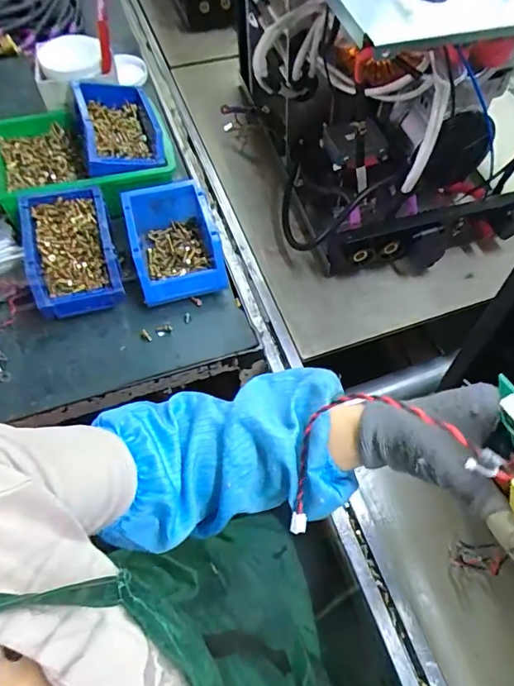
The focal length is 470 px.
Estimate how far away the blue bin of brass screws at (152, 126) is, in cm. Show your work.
Opposite edges: (93, 82), (107, 175)
Real size ≈ 13.5 cm
Apparent size = sqrt((107 - 93)^2 + (175 - 82)^2) = 94 px
Depth = focal length * real size / apparent size = 470 * 13.5 / 94 = 67.5 cm
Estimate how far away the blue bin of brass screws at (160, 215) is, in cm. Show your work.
Opposite edges: (162, 185), (186, 298)
Real size ≈ 15.4 cm
Apparent size = sqrt((186 - 162)^2 + (298 - 185)^2) = 116 px
Depth = focal length * real size / apparent size = 470 * 15.4 / 116 = 62.4 cm
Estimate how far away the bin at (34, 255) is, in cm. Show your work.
Opposite edges: (57, 193), (81, 315)
Real size ≈ 16.1 cm
Apparent size = sqrt((81 - 57)^2 + (315 - 193)^2) = 124 px
Depth = focal length * real size / apparent size = 470 * 16.1 / 124 = 61.0 cm
